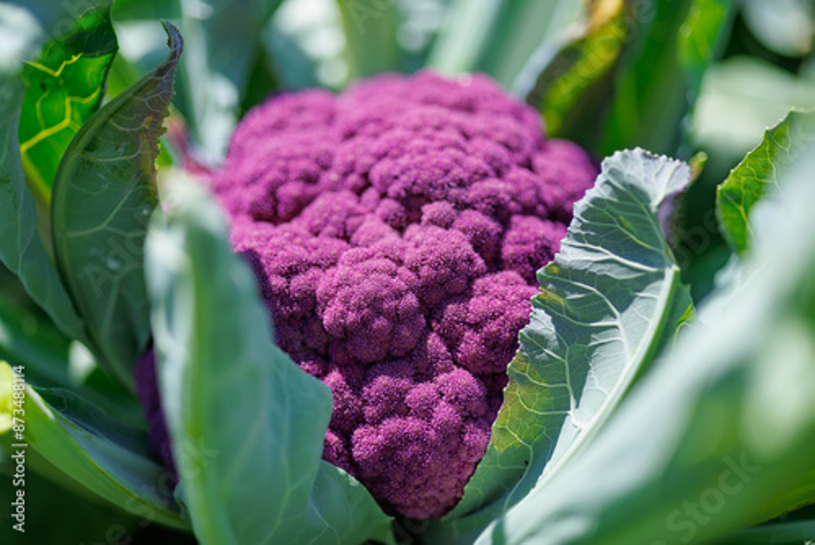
[INFO] depth reading for the green leaf at (114,212) (millimetres): 391
